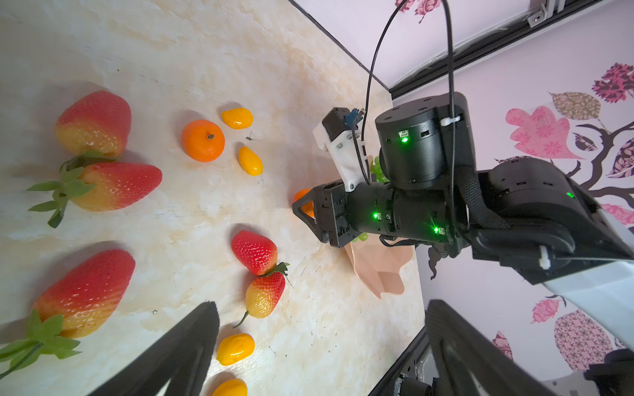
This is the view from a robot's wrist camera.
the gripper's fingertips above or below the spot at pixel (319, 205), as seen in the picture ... below
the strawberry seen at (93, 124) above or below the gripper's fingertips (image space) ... above
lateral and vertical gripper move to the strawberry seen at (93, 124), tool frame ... left by 17 cm and up by 5 cm
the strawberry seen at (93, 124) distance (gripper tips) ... 21 cm
